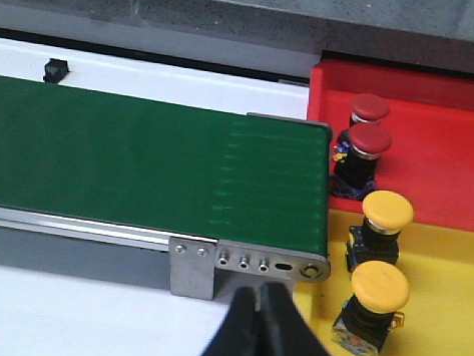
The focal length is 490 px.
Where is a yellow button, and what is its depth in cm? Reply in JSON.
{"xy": [379, 286], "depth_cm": 31.9}
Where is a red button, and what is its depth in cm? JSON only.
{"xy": [368, 105], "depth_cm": 46.2}
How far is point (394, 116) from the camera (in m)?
0.585
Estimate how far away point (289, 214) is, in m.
0.364
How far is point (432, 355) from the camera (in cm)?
36.7
